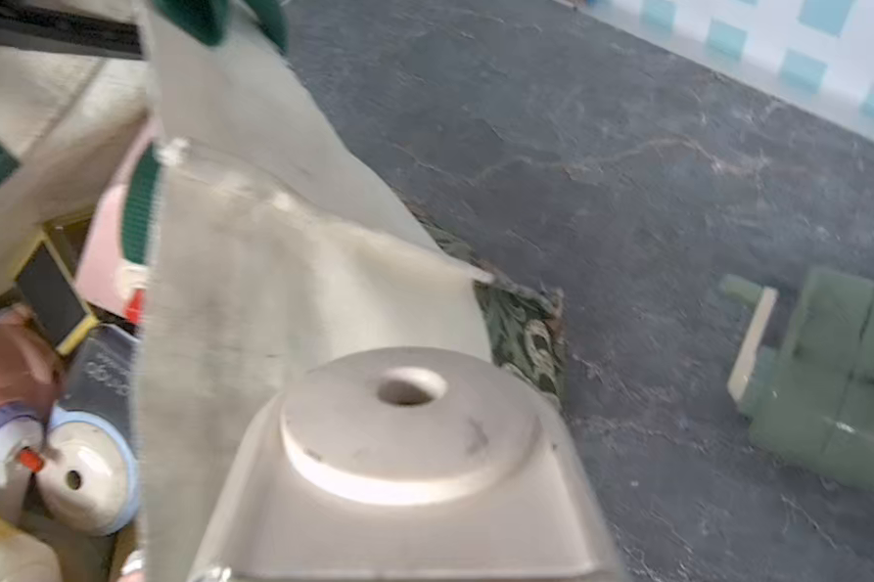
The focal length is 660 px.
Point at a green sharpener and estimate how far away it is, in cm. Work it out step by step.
Pixel: (834, 378)
Edge pixels: (829, 269), (833, 478)
Apparent size = sqrt((833 - 829)^2 + (478 - 269)^2) = 209 px
True size: about 9.9 cm
Depth = focal length * true size / apparent size = 660 * 9.9 / 209 = 31.3 cm
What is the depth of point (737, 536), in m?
0.328
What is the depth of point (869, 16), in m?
0.422
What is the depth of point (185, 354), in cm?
17.2
